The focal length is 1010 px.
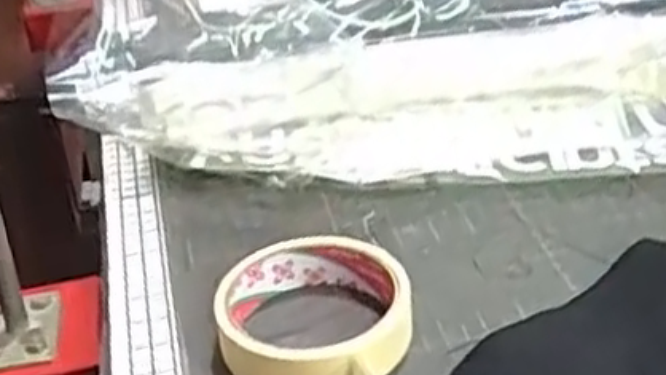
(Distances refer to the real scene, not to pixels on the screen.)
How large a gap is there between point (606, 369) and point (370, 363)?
0.323 feet

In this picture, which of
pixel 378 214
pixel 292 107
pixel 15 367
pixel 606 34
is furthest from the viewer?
pixel 606 34

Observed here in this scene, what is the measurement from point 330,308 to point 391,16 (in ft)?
1.07

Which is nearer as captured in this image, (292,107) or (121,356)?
(121,356)

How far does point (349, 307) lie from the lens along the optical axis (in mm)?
497

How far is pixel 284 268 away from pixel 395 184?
0.365ft

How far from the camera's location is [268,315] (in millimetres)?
495

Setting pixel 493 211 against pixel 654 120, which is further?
pixel 654 120

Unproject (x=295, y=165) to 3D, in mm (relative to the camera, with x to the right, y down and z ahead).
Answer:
(-22, -13, 601)

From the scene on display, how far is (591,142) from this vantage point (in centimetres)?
60.2

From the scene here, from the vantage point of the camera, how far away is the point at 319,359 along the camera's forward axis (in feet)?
1.42

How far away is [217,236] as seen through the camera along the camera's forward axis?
0.57m

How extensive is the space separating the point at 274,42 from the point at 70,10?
0.24 metres

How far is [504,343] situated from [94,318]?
214 mm

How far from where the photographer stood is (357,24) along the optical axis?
2.443 ft

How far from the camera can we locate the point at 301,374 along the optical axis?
1.433ft

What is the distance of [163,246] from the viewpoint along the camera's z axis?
0.56 metres

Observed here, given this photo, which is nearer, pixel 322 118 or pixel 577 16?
pixel 322 118

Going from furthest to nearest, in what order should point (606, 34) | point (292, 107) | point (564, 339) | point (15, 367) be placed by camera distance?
point (606, 34) → point (292, 107) → point (15, 367) → point (564, 339)

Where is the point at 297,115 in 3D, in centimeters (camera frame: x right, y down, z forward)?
(-2.2, -4.4, 62.5)

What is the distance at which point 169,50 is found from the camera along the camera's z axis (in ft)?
2.28

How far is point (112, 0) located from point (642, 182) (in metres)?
0.39

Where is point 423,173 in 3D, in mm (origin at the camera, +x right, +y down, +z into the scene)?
(52, -8, 586)
